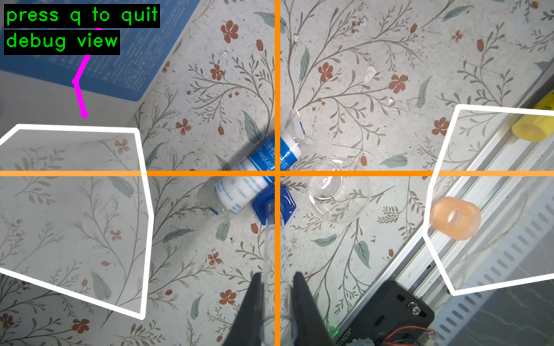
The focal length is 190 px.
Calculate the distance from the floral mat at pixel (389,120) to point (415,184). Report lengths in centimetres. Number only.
7.2
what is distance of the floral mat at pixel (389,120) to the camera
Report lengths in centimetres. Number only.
19.9
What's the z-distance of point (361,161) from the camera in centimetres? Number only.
20.4
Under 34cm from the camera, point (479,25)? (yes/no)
Yes.
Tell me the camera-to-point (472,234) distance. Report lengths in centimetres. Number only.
20.3
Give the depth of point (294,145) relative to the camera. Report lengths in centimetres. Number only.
17.0
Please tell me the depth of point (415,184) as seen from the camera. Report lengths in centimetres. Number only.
21.1
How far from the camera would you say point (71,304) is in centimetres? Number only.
21.1
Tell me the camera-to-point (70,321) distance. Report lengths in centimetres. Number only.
21.4
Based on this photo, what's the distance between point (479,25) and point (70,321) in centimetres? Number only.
51.5
